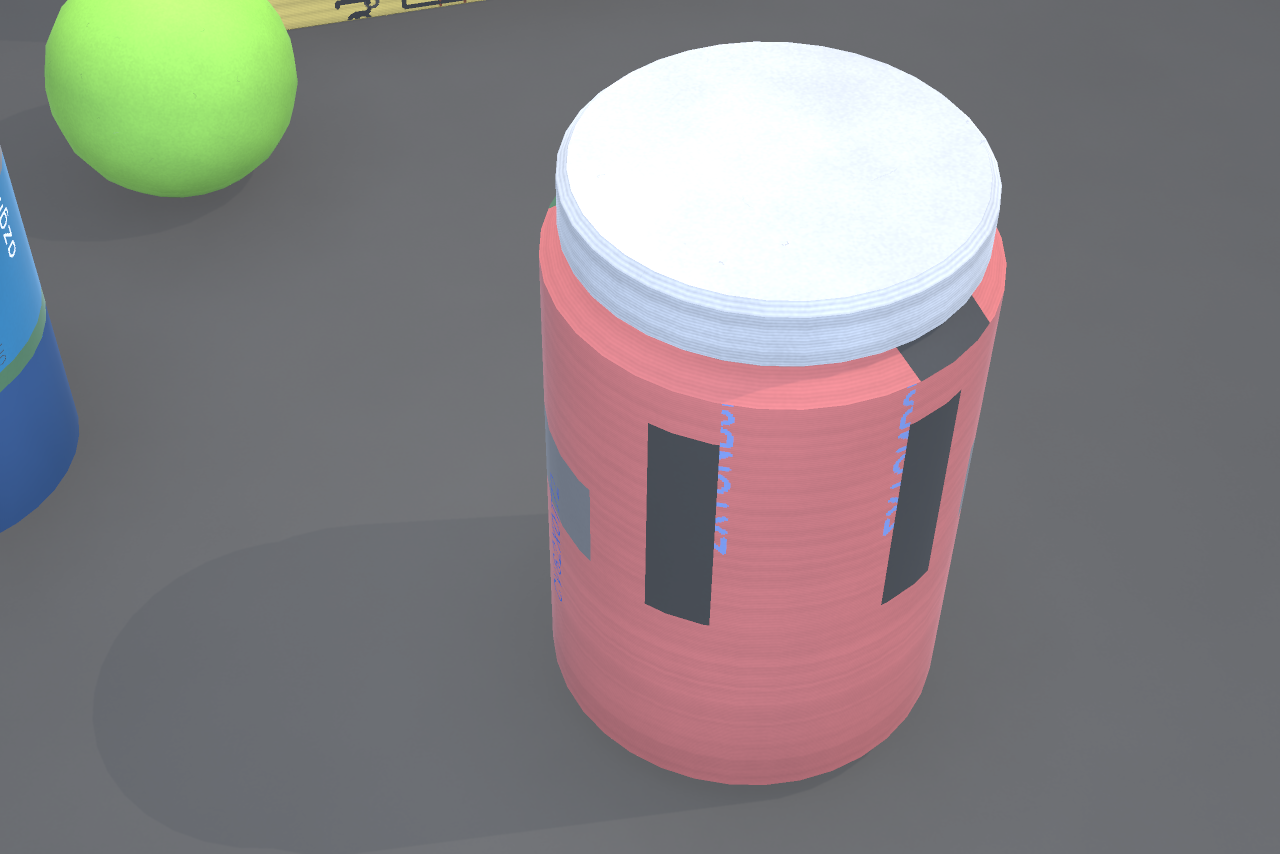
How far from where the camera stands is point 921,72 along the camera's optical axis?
59.9 cm

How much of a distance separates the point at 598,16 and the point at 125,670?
293 millimetres

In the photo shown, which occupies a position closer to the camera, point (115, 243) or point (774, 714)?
point (774, 714)

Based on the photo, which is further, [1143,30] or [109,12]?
[1143,30]

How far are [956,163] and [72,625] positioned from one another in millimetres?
235

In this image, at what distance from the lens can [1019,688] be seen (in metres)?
0.426

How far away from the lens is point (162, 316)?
0.513m

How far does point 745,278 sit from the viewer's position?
0.312 m

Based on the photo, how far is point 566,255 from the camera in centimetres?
33.5

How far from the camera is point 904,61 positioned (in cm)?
60.4

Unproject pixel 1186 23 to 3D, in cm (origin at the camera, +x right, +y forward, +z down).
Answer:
(18.3, 62.1, -13.5)

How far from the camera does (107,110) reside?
507 mm

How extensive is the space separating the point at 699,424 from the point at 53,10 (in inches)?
15.19

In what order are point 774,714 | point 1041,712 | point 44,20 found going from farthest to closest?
point 44,20
point 1041,712
point 774,714

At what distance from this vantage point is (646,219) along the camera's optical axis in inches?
12.72

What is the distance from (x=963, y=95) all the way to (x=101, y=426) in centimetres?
28.6

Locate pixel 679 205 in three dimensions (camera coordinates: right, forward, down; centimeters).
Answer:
(0.7, 32.6, -3.9)
